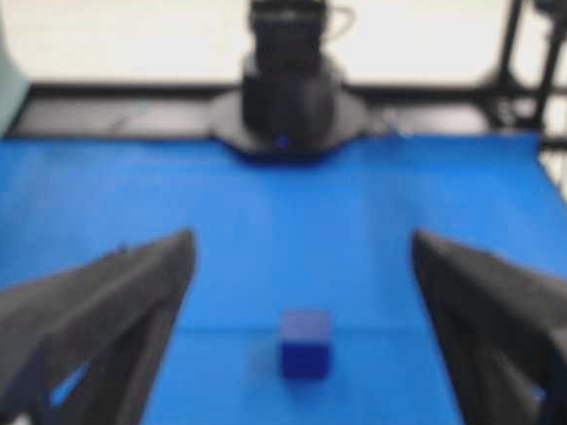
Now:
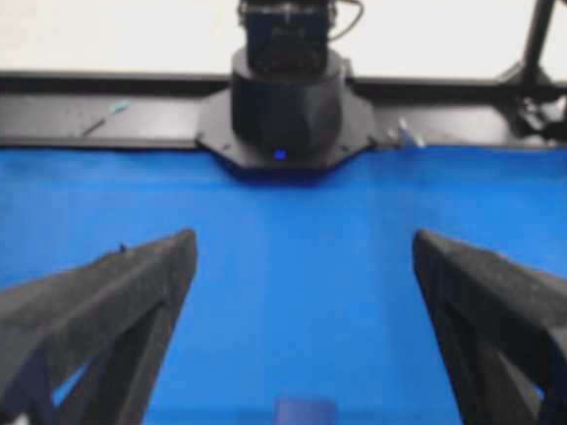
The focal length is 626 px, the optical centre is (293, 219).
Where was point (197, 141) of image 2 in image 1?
[211, 133]
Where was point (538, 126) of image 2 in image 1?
[509, 121]
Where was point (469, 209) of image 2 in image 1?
[447, 186]
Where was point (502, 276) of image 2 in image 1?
on the gripper
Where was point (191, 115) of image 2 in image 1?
[205, 113]
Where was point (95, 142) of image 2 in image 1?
[122, 135]
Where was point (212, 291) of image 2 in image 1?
[227, 249]
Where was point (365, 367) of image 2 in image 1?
[357, 304]
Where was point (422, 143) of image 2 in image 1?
[407, 134]
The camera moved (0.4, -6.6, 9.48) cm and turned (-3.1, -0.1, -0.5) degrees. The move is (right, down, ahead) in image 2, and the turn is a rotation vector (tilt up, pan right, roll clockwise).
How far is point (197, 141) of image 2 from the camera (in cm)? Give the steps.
Match in image 1: (211, 133)
Lens distortion: small
With the camera's turn undone = (211, 133) rotated by (3.1, 0.1, 0.5) degrees = (212, 98)
Disparity in y = 98 - 141 = -43 px
Pixels from centre = 98 - 219 = -121 px
Depth = (focal length * move down - pixels from centre * move ahead) / disparity = (626 * (-6.6) - (-121) * 9.48) / (-43) = (-4131.6 - (-1147.08)) / (-43) = -2984.52 / (-43) = 69.4 cm
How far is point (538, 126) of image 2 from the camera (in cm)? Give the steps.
Match in image 1: (509, 121)
Lens distortion: small
With the camera's turn undone = (509, 121) rotated by (3.1, 0.1, 0.5) degrees = (513, 88)
Disparity in y = 88 - 126 = -38 px
Pixels from centre = 88 - 219 = -131 px
Depth = (focal length * move down - pixels from centre * move ahead) / disparity = (626 * (-6.6) - (-131) * 9.48) / (-38) = (-4131.6 - (-1241.88)) / (-38) = -2889.72 / (-38) = 76.0 cm
